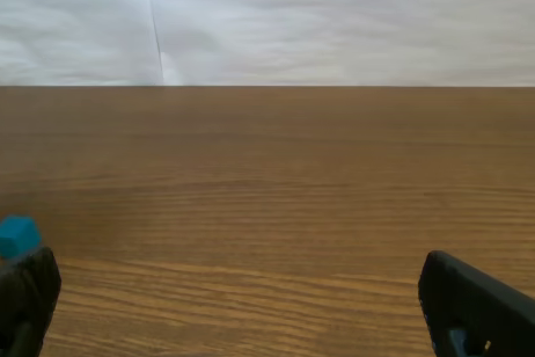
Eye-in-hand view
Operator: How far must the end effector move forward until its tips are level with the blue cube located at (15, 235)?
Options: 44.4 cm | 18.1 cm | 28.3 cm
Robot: 18.1 cm
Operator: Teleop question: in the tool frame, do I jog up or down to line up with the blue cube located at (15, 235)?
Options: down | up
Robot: down
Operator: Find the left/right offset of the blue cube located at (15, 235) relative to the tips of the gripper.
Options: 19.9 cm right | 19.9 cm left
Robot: 19.9 cm left
